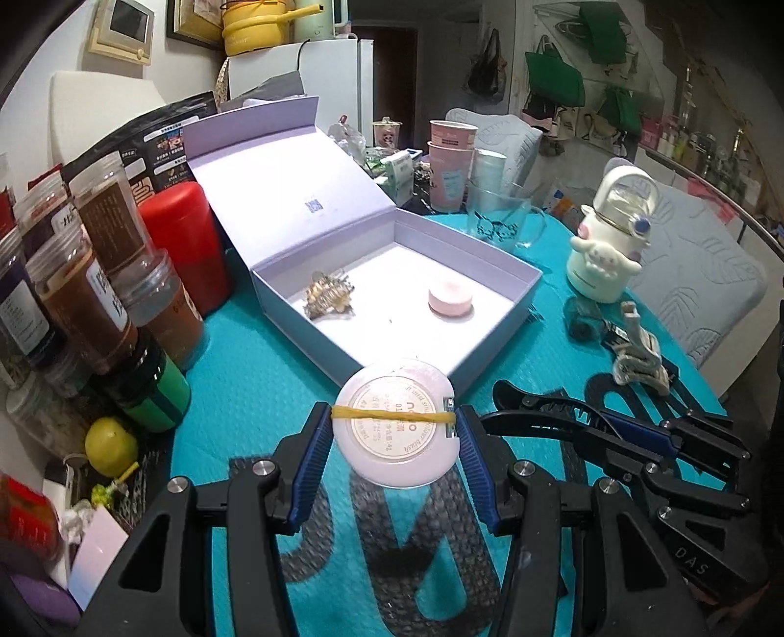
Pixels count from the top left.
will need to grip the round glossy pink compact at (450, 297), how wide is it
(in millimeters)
Approximately 47 mm.
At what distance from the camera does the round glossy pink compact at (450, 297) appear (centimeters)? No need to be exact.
Approximately 31 cm.
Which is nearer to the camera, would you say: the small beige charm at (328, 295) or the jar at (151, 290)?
The jar.
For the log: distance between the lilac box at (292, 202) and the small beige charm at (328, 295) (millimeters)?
Approximately 132 mm.
